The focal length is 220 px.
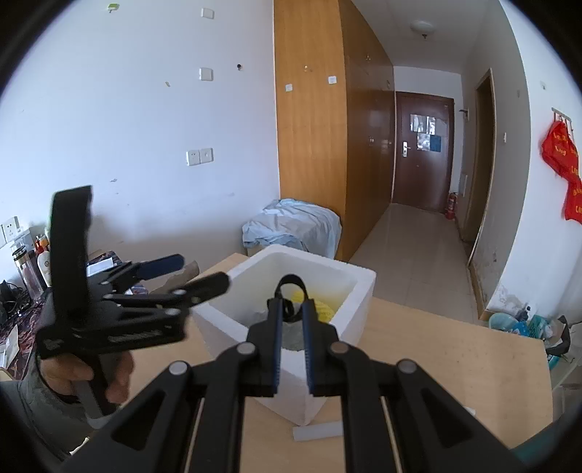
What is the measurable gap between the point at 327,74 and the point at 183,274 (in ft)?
5.370

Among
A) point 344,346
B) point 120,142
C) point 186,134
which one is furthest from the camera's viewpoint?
point 186,134

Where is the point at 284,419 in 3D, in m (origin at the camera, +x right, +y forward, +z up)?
(-0.010, 0.242, -0.238)

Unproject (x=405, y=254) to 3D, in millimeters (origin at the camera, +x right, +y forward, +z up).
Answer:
(1181, 2096, -68)

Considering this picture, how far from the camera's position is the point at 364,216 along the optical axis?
218.1 cm

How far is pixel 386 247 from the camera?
222.6 centimetres

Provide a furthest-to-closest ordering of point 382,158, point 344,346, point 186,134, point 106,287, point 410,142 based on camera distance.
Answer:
point 410,142
point 382,158
point 186,134
point 106,287
point 344,346

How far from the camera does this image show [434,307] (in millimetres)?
1378

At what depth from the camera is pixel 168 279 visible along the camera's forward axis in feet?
3.724

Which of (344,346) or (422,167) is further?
(422,167)

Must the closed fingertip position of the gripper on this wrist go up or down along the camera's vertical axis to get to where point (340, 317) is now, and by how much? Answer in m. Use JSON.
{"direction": "down", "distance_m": 0.034}

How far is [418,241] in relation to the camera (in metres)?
2.322

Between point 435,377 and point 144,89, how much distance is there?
1442mm

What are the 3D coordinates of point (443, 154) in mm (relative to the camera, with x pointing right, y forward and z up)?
(2484, 2797, 1525)

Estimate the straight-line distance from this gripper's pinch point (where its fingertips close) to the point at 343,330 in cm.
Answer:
9.1

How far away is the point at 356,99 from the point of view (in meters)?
1.382

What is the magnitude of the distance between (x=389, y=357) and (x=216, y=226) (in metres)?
1.277

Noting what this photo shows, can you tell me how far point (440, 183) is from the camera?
3.035 meters

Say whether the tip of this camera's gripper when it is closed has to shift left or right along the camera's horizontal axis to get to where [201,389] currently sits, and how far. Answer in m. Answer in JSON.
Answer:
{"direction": "left", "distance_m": 0.033}

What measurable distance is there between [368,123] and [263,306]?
1992 mm

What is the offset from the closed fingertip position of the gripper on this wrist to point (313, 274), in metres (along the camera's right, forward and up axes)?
(0.030, 0.190, -0.002)

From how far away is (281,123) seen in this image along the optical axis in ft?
5.138

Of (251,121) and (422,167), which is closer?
(251,121)

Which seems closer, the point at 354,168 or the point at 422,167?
the point at 354,168

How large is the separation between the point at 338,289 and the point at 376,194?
2.490 meters

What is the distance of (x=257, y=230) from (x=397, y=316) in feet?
3.871

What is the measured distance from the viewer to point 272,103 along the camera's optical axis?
1.476m
